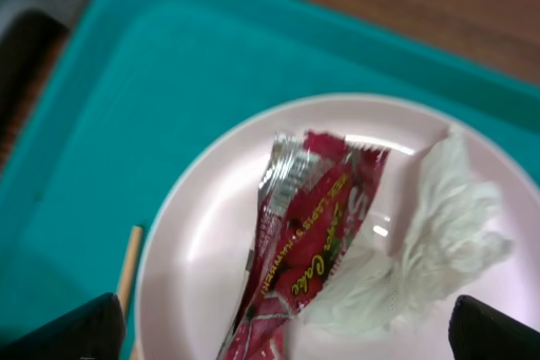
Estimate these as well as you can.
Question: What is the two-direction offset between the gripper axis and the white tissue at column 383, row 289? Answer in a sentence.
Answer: The alignment correction needed for the white tissue at column 383, row 289 in the gripper's own frame is 46 mm to the right and 39 mm down.

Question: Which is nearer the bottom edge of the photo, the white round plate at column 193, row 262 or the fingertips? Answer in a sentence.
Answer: The fingertips are nearer the bottom of the photo than the white round plate at column 193, row 262.

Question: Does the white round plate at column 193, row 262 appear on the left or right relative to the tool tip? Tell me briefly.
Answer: left

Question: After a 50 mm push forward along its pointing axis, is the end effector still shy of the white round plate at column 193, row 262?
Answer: yep

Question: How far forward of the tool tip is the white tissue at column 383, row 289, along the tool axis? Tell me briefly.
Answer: Around 54 mm forward.

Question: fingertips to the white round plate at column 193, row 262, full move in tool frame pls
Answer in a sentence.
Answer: Move 46 mm to the left, 34 mm down and 68 mm forward.

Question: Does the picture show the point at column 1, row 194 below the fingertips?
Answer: Nope.

